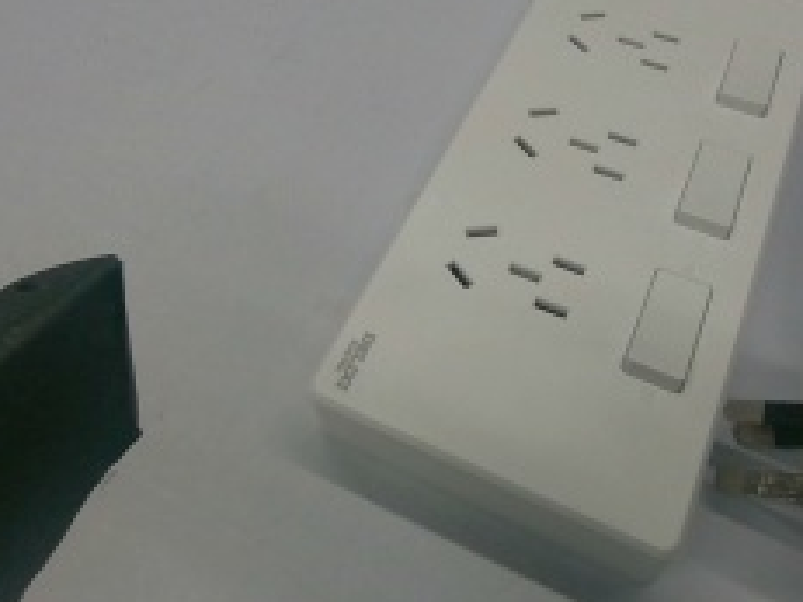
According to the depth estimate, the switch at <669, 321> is 17.5 centimeters from the camera.
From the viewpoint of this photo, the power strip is 17.1 centimeters away.
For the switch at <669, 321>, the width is 1.4 centimeters.
